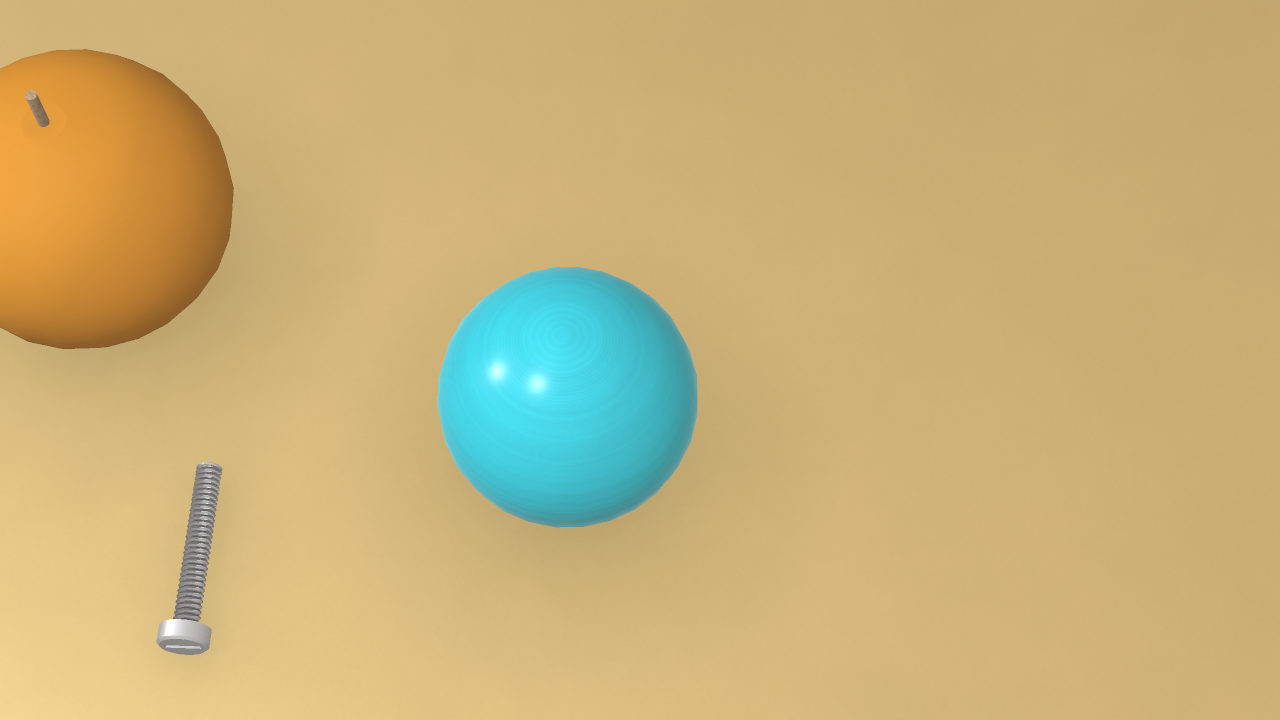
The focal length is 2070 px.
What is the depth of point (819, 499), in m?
0.472
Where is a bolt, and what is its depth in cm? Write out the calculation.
Position in the image: (194, 569)
Edges: (181, 653), (210, 462)
Size in the image = sqrt((210 - 181)^2 + (653 - 462)^2) = 193 px
Physical size ≈ 4.4 cm
Distance from the camera = focal length * physical size / size in the image = 2070 * 4.4 / 193 = 47.2 cm
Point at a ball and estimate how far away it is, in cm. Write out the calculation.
Position in the image: (567, 397)
Edges: (567, 267), (567, 526)
Size in the image = 526 - 267 = 259 px
Physical size ≈ 5.5 cm
Distance from the camera = focal length * physical size / size in the image = 2070 * 5.5 / 259 = 44.0 cm
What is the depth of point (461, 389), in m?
0.435
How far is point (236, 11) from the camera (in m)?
0.538
